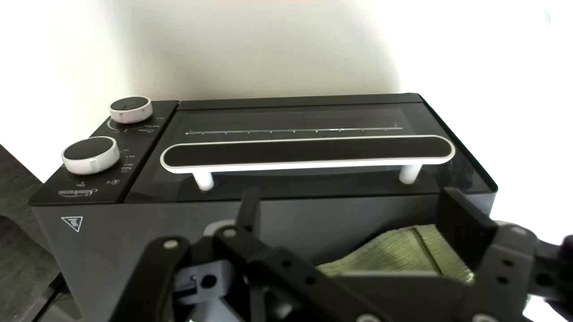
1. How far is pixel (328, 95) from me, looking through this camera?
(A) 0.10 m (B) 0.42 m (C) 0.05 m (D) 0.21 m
(B) 0.42 m
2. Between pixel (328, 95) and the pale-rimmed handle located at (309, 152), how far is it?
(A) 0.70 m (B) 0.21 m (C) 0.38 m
(B) 0.21 m
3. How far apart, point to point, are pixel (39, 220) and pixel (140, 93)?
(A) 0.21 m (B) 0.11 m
(A) 0.21 m
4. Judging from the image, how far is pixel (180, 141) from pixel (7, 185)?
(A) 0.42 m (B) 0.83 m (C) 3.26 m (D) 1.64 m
(B) 0.83 m
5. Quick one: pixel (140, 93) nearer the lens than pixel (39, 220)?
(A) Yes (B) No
(B) No
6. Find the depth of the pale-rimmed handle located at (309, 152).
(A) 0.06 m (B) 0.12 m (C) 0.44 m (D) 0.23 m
(D) 0.23 m
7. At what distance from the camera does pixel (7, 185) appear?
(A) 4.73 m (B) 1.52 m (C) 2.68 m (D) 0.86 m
(D) 0.86 m
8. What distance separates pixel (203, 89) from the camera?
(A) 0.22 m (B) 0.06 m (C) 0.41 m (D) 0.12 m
(C) 0.41 m
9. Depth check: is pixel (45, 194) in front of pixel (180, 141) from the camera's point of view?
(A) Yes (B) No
(A) Yes
